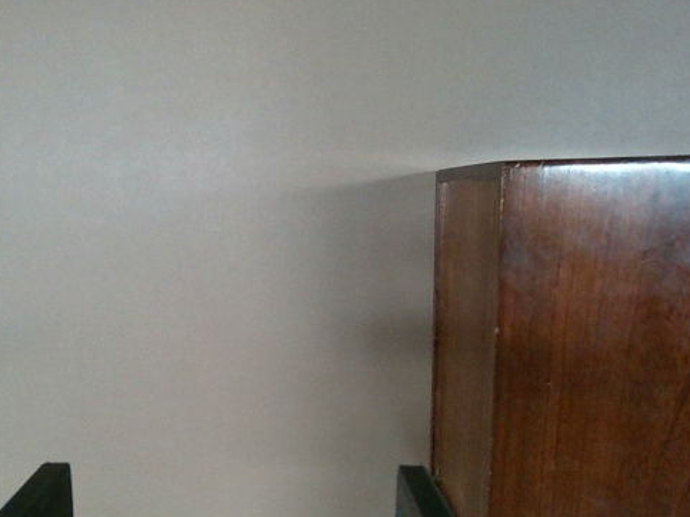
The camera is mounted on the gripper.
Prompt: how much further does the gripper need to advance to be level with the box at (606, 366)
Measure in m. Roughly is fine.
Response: 0.21 meters

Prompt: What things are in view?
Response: A glossy brown wooden object, a plain pale wall or surface, and two dark gripper fingers at the bottom edge.

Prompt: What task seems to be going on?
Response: Unclear; no task is evident

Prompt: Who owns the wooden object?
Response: I can't tell from the photo who owns it.

